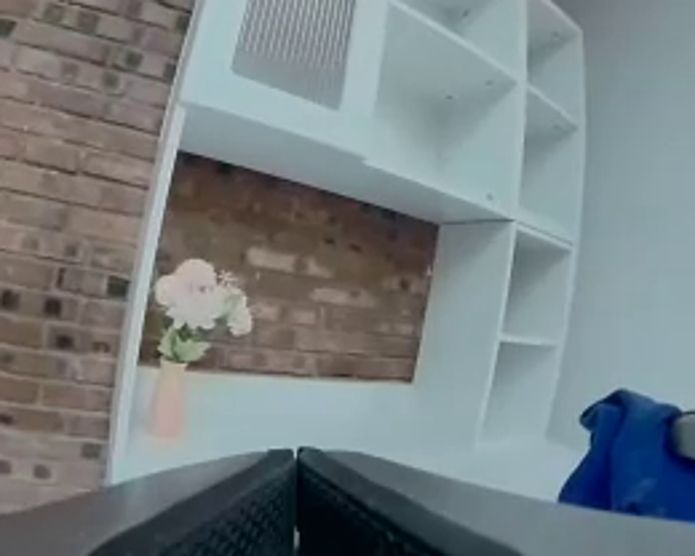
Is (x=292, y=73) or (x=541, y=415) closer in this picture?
(x=292, y=73)

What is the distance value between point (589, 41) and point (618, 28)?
0.12 m

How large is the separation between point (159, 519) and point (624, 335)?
142.3 cm

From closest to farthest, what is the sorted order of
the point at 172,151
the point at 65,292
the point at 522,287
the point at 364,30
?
1. the point at 172,151
2. the point at 364,30
3. the point at 65,292
4. the point at 522,287

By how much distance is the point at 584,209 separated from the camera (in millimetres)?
1308

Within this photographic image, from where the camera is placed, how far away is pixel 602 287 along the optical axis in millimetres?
1237

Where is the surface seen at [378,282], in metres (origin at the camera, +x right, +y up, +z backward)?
(0.081, -0.011, -1.060)

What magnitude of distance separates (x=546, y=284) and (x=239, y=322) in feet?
2.73

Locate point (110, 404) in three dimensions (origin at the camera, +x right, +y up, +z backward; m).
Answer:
(-0.477, -0.271, -0.733)

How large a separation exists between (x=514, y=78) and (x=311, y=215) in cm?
57.1

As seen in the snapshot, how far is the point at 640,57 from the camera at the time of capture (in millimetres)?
1153

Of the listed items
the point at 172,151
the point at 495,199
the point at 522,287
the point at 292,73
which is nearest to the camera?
the point at 172,151

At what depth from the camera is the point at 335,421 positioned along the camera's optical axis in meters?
0.89

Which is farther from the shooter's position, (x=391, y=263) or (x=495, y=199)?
(x=391, y=263)

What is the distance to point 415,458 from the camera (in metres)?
0.76

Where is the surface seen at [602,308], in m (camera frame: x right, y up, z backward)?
(0.824, -0.107, -1.230)

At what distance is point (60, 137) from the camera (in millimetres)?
636

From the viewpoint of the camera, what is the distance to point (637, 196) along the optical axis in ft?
3.83

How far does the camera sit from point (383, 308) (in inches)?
42.48

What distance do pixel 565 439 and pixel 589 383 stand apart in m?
0.20

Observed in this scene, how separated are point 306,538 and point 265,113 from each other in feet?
1.76

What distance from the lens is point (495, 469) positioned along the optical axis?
2.524 feet

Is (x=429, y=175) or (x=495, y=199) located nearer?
(x=429, y=175)
